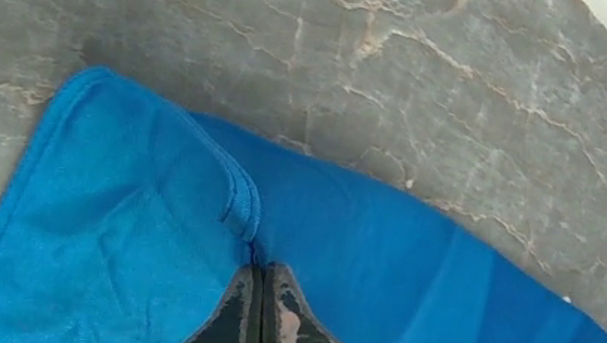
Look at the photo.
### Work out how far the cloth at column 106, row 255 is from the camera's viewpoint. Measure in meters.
0.249

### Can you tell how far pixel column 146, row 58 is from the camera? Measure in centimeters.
25.6

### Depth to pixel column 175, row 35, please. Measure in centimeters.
26.1

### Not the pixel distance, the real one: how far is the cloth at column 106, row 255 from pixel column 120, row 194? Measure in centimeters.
2.5

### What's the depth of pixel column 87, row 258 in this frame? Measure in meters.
0.246

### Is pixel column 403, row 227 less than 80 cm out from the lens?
Yes.

